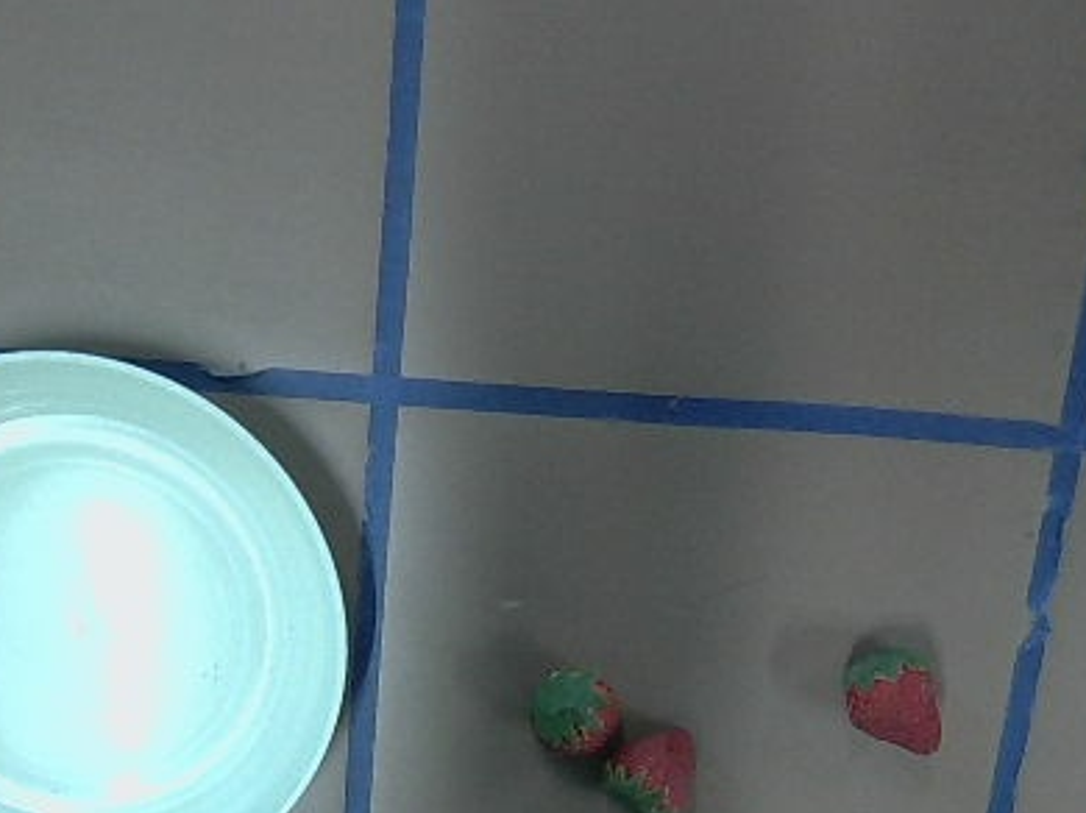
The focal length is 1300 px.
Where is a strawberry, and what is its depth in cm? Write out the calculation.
Position in the image: (892, 694)
Endpoints: (892, 650), (892, 742)
Apparent span = 742 − 650 = 92 px
True span ≈ 3.1 cm
Depth = focal length × true span ÷ apparent span = 1300 × 3.1 ÷ 92 = 43.8 cm
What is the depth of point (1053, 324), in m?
0.440
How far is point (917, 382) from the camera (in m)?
0.445
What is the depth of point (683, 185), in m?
0.432
